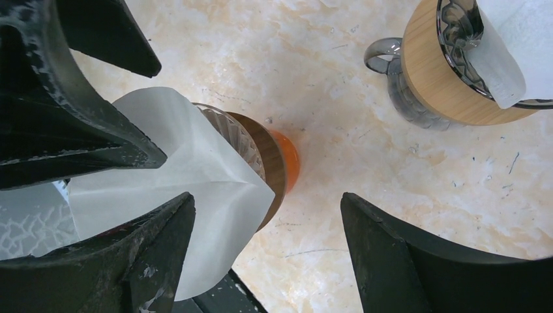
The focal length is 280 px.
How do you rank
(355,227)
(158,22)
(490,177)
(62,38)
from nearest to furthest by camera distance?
1. (62,38)
2. (355,227)
3. (490,177)
4. (158,22)

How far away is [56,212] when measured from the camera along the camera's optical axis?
1.351 ft

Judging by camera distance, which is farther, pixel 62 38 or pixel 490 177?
pixel 490 177

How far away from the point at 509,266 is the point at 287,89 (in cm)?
31.8

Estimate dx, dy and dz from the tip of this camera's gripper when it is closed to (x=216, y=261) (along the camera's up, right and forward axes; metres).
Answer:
(-0.032, -0.027, -0.006)

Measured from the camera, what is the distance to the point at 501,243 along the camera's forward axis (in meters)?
0.303

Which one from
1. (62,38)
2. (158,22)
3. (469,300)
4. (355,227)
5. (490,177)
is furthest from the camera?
(158,22)

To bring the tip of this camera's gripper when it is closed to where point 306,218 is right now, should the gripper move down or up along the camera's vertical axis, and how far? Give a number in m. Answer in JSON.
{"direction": "down", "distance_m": 0.052}

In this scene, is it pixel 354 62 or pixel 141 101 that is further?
pixel 354 62

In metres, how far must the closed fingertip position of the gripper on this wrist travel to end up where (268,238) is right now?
0.222

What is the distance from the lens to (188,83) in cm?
37.1

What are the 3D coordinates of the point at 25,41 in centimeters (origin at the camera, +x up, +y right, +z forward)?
(2.7, -5.8, 6.4)

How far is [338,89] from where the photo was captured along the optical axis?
0.333 meters

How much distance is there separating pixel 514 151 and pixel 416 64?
7.10 inches

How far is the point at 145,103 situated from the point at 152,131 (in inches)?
0.62

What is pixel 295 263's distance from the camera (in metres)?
0.349

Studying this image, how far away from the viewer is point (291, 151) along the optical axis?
329mm

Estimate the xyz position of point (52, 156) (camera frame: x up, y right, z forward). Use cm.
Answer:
(0.1, -9.7, 12.0)

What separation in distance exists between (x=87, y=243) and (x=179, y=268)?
0.052m

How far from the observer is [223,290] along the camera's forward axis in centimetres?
36.7

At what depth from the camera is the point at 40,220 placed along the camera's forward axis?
1.368ft

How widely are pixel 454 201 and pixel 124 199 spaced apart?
0.323 m

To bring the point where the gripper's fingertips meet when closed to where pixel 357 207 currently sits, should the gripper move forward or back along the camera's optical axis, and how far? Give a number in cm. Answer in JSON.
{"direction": "back", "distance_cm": 2.6}

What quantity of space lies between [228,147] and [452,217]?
28.8cm

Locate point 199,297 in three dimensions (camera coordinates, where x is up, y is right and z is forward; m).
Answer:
(-0.186, -0.104, 0.375)

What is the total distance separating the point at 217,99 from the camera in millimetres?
363

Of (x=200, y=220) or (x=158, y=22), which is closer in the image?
(x=200, y=220)
